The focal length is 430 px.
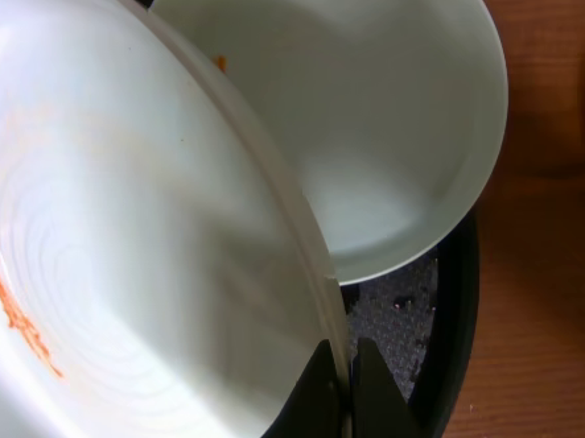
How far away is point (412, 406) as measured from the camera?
0.22 metres

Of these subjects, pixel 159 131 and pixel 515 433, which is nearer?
pixel 159 131

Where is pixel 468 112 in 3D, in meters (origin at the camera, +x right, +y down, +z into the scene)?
(0.094, -0.057, 0.221)

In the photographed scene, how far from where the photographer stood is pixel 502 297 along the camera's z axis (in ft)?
0.74

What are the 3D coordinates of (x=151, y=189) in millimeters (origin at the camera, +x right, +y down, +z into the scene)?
(-36, -8, 116)

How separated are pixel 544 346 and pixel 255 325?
18.9 cm

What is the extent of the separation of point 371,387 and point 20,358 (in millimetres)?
135

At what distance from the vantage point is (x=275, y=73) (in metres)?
0.24

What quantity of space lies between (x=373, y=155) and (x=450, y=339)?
0.346 feet

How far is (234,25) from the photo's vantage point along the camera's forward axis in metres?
0.24

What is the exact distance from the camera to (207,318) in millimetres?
119

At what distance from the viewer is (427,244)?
0.671ft

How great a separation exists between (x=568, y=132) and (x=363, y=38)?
0.432 feet

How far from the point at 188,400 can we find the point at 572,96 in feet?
0.84

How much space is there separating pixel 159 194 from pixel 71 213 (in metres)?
0.03

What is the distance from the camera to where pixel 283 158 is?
0.23 m

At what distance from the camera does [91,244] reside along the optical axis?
0.13 metres

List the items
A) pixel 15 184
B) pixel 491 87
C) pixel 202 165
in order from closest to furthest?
1. pixel 202 165
2. pixel 15 184
3. pixel 491 87

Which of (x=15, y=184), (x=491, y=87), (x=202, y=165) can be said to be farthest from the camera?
(x=491, y=87)

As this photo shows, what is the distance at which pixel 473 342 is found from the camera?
22.3cm

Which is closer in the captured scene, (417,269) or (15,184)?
(15,184)

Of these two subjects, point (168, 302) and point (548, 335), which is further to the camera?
point (548, 335)

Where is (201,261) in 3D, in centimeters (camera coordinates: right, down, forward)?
(-2.3, 1.1, 11.5)
